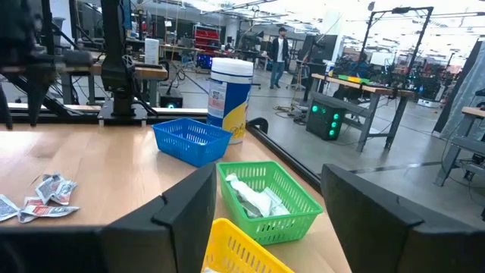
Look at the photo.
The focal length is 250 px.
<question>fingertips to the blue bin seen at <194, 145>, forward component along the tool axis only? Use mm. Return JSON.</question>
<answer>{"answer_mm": 376}</answer>
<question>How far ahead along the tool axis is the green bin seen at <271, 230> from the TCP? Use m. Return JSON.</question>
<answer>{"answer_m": 0.17}</answer>
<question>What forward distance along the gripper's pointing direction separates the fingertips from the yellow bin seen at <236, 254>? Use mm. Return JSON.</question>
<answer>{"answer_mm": 111}</answer>
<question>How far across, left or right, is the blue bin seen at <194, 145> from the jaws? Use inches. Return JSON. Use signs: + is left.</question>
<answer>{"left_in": 4}</answer>
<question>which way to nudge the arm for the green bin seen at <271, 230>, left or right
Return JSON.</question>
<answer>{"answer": "right"}</answer>
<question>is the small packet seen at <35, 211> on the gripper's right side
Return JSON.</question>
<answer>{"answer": false}</answer>
